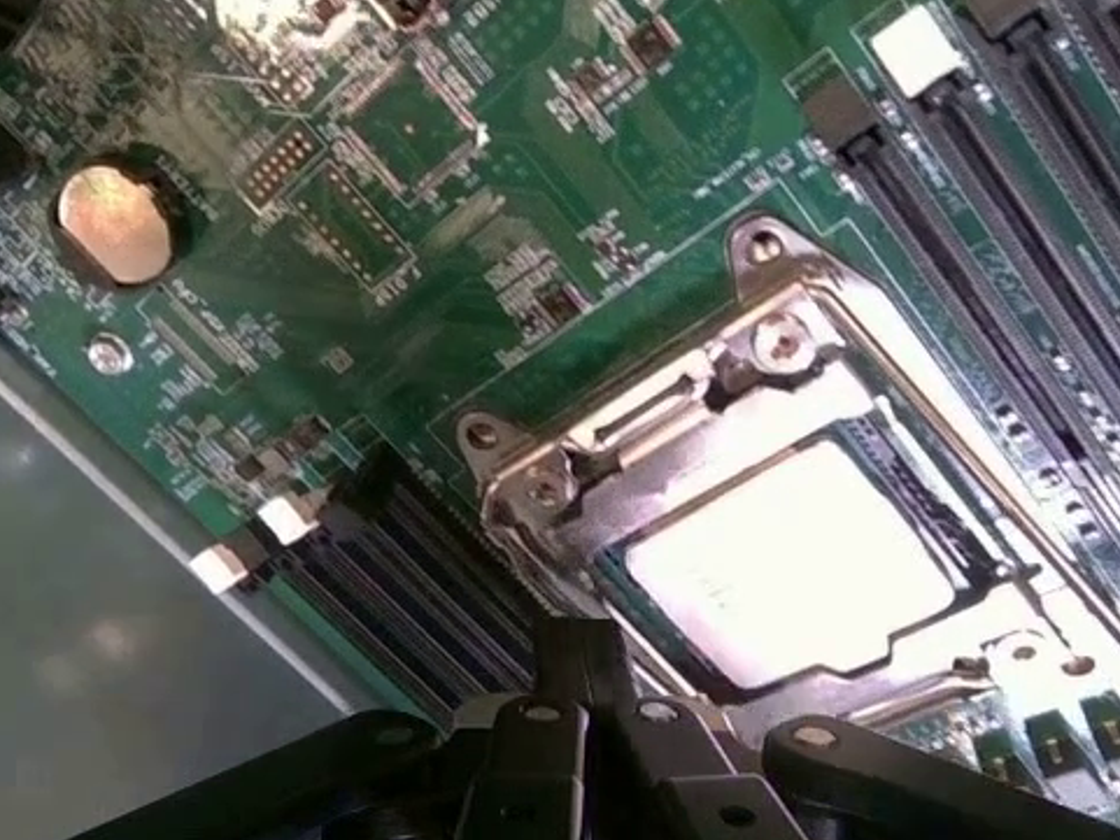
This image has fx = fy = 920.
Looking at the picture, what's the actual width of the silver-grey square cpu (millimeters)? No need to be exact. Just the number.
42
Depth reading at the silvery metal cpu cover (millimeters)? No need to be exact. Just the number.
155
